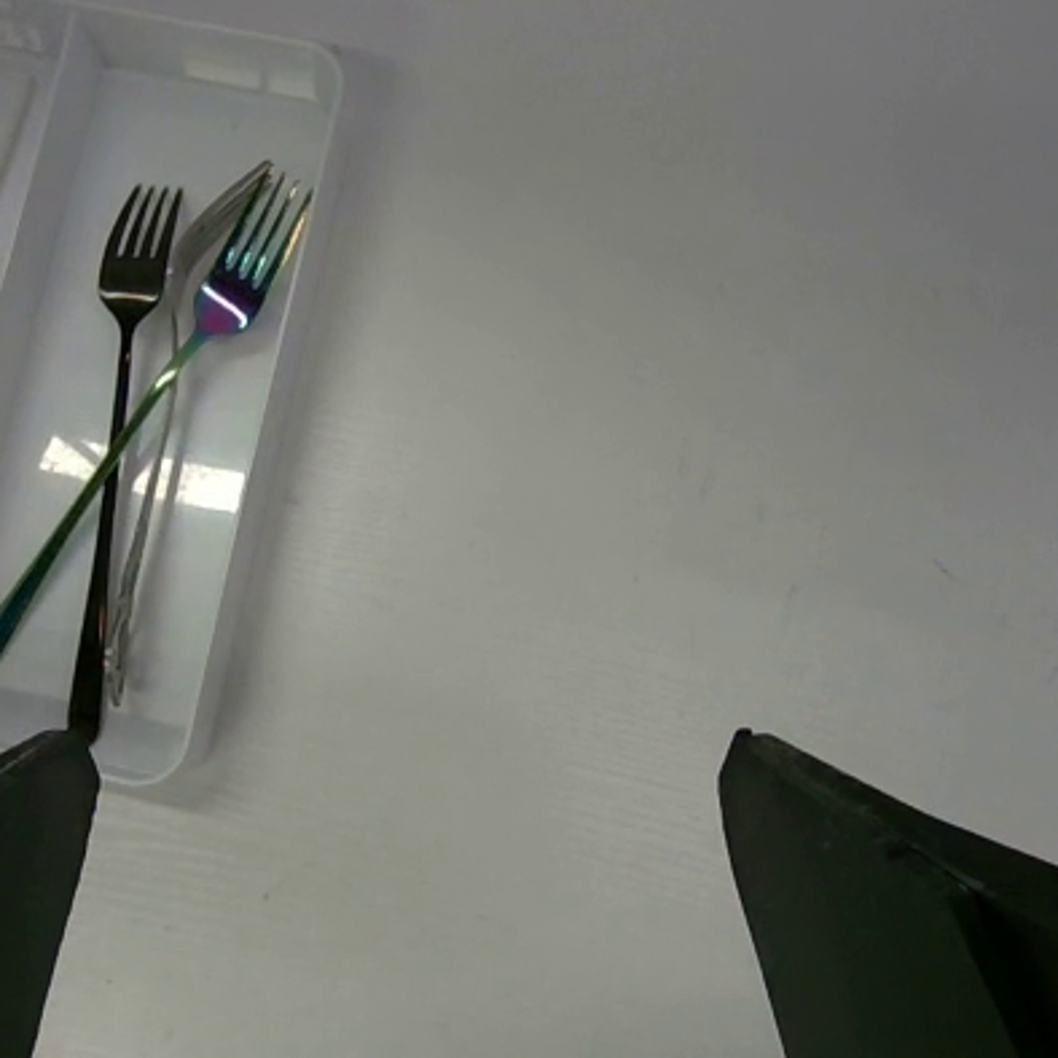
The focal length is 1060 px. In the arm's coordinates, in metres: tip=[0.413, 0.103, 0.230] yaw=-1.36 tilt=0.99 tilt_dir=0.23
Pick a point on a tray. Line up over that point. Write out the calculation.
Tray: pixel (277, 79)
Spot straight below the gripper: (425, 753)
Gap right in the picture: about -0.054 m
Gap up in the picture: about 0.250 m
Picture right, in the arm's axes = (cos(yaw), sin(yaw)) = (cos(-1.36), sin(-1.36)) = (0.209, -0.978)
Picture up, in the arm's axes = (-sin(yaw), cos(yaw)) = (0.978, 0.209)
Move = gap right * picture right + gap up * picture up = -0.054 * (0.209, -0.978) + 0.250 * (0.978, 0.209) = (0.233, 0.105) m
Goal = tip + move = (0.413, 0.103) + (0.233, 0.105) = (0.646, 0.208) m
Length of the move = sqrt(0.233^2 + 0.105^2) = 0.256 m
Lined up already (within 0.02 m)? 0.256 >= 0.02, so no
